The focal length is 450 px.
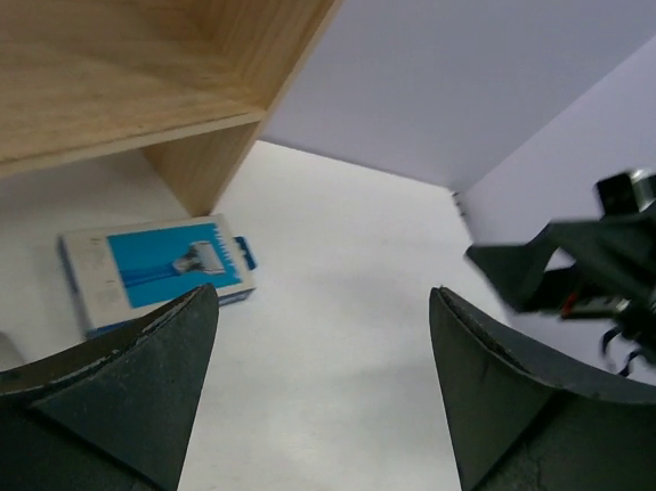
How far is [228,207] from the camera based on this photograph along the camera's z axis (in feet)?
2.106

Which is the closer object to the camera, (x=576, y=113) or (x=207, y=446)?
(x=207, y=446)

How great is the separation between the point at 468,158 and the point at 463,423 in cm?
90.8

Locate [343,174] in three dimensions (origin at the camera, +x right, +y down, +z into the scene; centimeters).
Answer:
(3.0, -13.1, 83.2)

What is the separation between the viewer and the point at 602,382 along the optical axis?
7.1 cm

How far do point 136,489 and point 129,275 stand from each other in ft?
1.388

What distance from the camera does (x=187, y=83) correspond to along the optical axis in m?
0.412

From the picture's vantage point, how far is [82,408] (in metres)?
0.073

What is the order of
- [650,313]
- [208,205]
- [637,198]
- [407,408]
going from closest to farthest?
[650,313] < [637,198] < [208,205] < [407,408]

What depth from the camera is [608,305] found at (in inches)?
13.19

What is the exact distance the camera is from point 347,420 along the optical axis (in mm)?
561

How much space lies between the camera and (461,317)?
113 millimetres

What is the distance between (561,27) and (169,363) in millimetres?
802

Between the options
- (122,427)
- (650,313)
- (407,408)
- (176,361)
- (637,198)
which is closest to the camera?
(122,427)

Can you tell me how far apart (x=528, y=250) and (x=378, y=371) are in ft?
1.011

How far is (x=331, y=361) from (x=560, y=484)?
1.789ft

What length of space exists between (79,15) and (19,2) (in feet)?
0.137

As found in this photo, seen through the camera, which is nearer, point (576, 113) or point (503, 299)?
point (503, 299)

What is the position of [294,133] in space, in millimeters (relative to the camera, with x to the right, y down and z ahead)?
(-57, -193, 775)

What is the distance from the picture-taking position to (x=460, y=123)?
0.841m

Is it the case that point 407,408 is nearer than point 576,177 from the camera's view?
Yes

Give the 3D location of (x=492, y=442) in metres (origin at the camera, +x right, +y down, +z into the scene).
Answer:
(0.033, 0.040, 0.089)

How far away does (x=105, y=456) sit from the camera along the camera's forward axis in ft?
0.263
